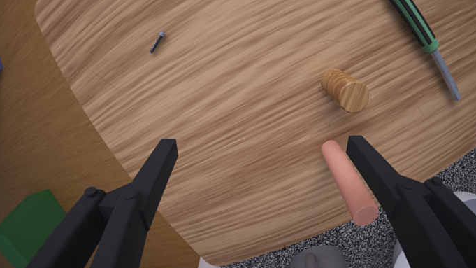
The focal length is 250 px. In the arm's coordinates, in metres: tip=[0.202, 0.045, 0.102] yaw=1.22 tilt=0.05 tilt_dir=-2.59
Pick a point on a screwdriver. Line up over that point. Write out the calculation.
Screwdriver: at (419, 29)
Spot straight below the gripper: (259, 97)
Error right in the picture ≈ 0.124 m
Error up in the picture ≈ 0.062 m
Picture right, in the arm's axes = (cos(yaw), sin(yaw)) = (cos(1.22), sin(1.22)) = (0.344, 0.939)
Picture up, in the arm's axes = (-sin(yaw), cos(yaw)) = (-0.939, 0.344)
Move = error right × picture right + error up × picture up = 0.124 × (0.344, 0.939) + 0.062 × (-0.939, 0.344) = (-0.016, 0.138) m
New position = tip + move = (0.202, 0.045) + (-0.016, 0.138) = (0.186, 0.183) m
Distance to move = √((-0.016)² + 0.138²) = 0.139 m
Already lined up (within 0.02 m)? 0.139 ≥ 0.02, so no
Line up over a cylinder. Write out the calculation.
Cylinder: at (345, 90)
Spot straight below the gripper: (259, 97)
Error right in the picture ≈ 0.051 m
Error up in the picture ≈ 0.018 m
Picture right, in the arm's axes = (cos(yaw), sin(yaw)) = (cos(1.22), sin(1.22)) = (0.344, 0.939)
Picture up, in the arm's axes = (-sin(yaw), cos(yaw)) = (-0.939, 0.344)
Move = error right × picture right + error up × picture up = 0.051 × (0.344, 0.939) + 0.018 × (-0.939, 0.344) = (0.001, 0.054) m
New position = tip + move = (0.202, 0.045) + (0.001, 0.054) = (0.203, 0.099) m
Distance to move = √(0.001² + 0.054²) = 0.054 m
Already lined up (within 0.02 m)? 0.054 ≥ 0.02, so no
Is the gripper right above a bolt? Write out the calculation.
Bolt: at (157, 41)
Spot straight below the gripper: (259, 97)
Error right in the picture ≈ -0.077 m
Error up in the picture ≈ 0.046 m
Picture right, in the arm's axes = (cos(yaw), sin(yaw)) = (cos(1.22), sin(1.22)) = (0.344, 0.939)
Picture up, in the arm's axes = (-sin(yaw), cos(yaw)) = (-0.939, 0.344)
Move = error right × picture right + error up × picture up = -0.077 × (0.344, 0.939) + 0.046 × (-0.939, 0.344) = (-0.070, -0.056) m
New position = tip + move = (0.202, 0.045) + (-0.070, -0.056) = (0.132, -0.011) m
Distance to move = √((-0.070)² + (-0.056)²) = 0.090 m
Lined up (within 0.02 m)? 0.090 ≥ 0.02, so no
